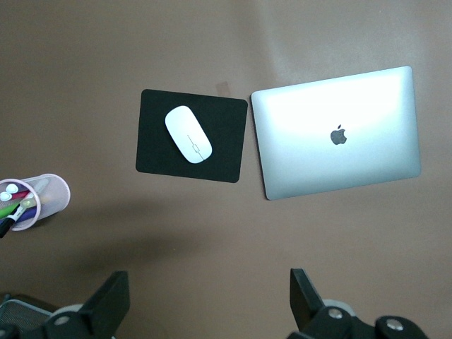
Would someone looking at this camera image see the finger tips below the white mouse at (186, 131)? Yes.
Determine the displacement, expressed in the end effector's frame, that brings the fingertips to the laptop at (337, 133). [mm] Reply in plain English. Using the gripper's own axes, the move from the fingertips to the laptop at (337, 133) is 218 millimeters right, 104 millimeters up and 364 millimeters forward.
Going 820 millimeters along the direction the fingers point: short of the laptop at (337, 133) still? no
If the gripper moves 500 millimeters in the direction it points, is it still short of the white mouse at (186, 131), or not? no
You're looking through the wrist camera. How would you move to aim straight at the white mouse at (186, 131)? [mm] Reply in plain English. Relative to where the gripper currently aims, the white mouse at (186, 131) lies 68 millimeters left and 109 millimeters up.
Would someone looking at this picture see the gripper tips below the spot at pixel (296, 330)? No.
